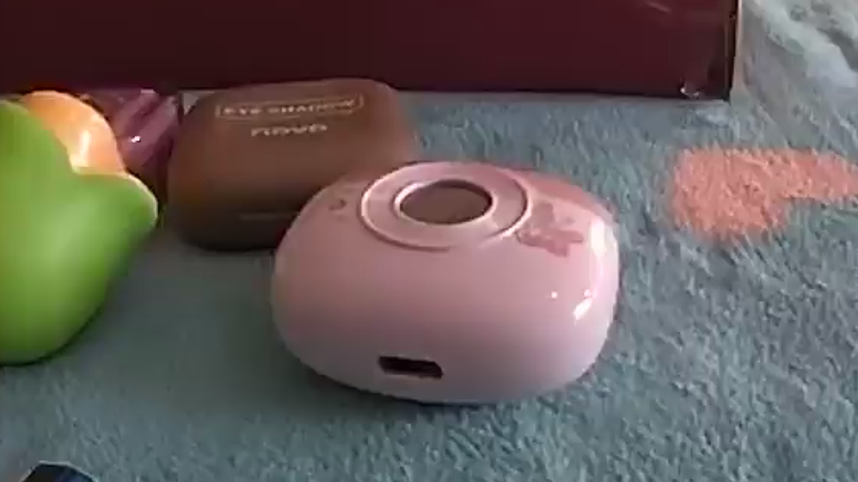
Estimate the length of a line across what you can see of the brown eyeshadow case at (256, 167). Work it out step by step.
Actual size ≈ 4.6 cm
Endpoints: (166, 174), (411, 157)
Size in the image = √((411 − 166)² + (174 − 157)²) = 246 px
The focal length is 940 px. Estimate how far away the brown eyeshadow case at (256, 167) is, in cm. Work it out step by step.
Distance = focal length × actual size / size in the image = 940 × 4.6 / 246 = 17.6 cm
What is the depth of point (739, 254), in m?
0.17
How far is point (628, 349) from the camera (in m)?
0.14
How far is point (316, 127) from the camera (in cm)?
17.5
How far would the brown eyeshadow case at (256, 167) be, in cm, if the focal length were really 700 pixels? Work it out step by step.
Distance = focal length × actual size / size in the image = 700 × 4.6 / 246 = 13.1 cm
